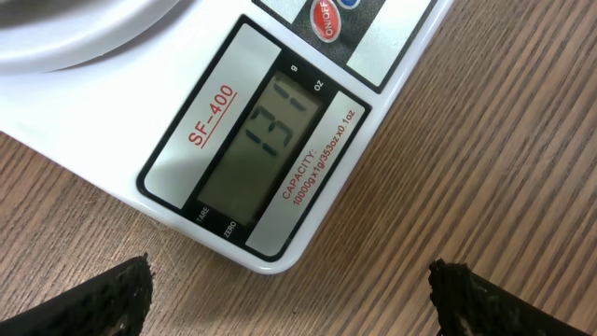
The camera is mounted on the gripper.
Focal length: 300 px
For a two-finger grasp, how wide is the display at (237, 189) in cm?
1.9 cm

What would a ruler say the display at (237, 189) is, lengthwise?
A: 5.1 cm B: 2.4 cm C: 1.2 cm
A

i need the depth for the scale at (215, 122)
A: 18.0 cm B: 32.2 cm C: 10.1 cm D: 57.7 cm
C

